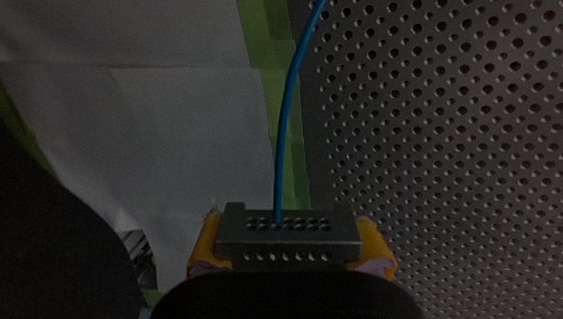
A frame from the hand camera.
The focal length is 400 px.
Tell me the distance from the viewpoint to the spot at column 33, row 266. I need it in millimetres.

558

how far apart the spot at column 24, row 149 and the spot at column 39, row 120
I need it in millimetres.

72

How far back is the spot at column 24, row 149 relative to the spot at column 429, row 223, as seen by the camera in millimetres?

149

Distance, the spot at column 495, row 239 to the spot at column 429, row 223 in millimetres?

73

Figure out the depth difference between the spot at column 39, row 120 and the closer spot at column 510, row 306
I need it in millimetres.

75

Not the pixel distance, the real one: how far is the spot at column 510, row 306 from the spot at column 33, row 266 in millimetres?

632

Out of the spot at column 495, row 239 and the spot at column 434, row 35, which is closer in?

spot at column 434, row 35

